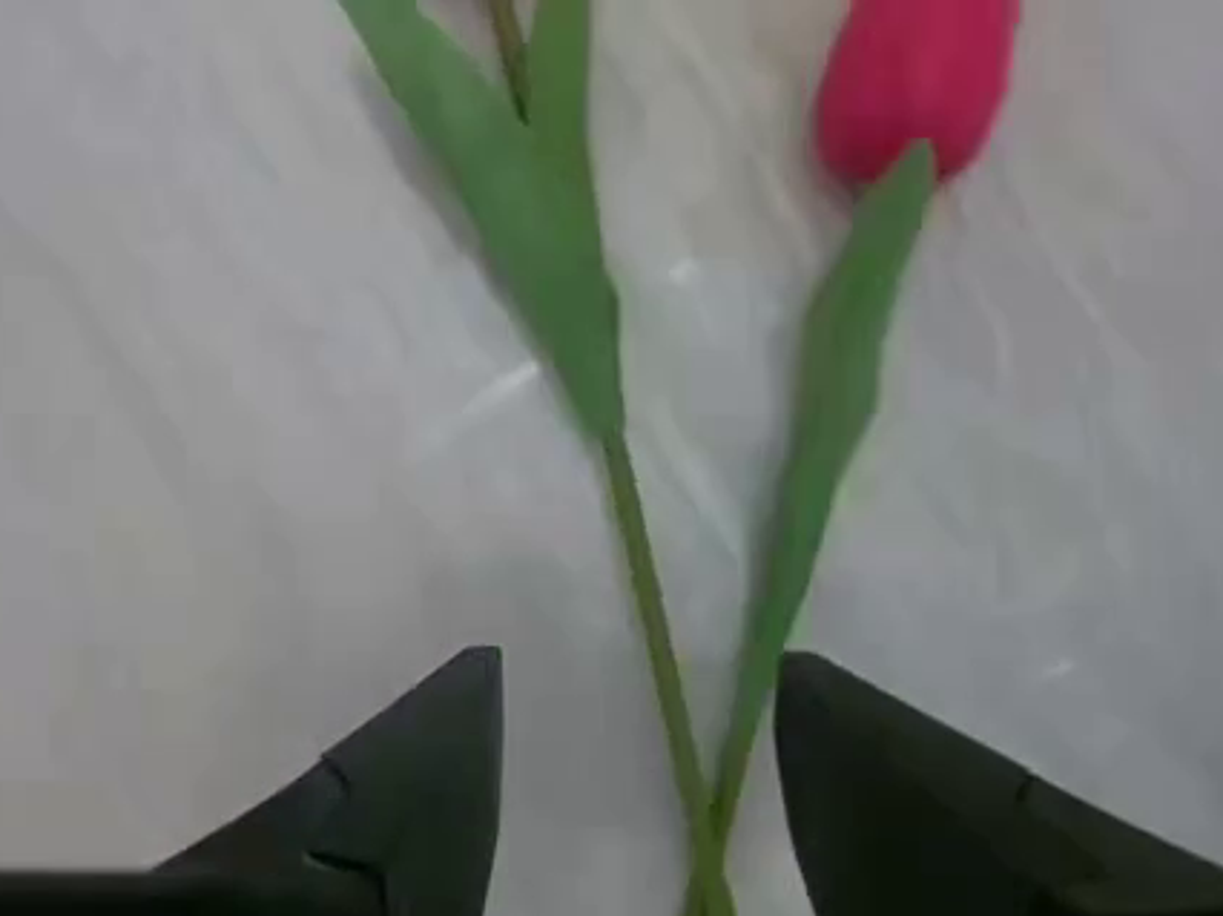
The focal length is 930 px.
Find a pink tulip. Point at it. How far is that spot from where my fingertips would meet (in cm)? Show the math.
Where the fingertips would meet: pixel (648, 679), depth ≈ 10.9 cm
Pink tulip: pixel (914, 81), depth ≈ 16.3 cm
Forward = object depth - fingertip depth = 16.3 - 10.9 = 5.4 cm
Right of the fingertips ≈ 5.2 cm
Down from the fingertips ≈ -9.6 cm
Distance = √(forward² + right² + down²) = √(5.4² + 5.2² + (-9.6)²) = 12.2 cm
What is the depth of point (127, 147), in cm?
18.1
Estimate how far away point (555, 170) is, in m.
0.17
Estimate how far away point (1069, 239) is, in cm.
19.3
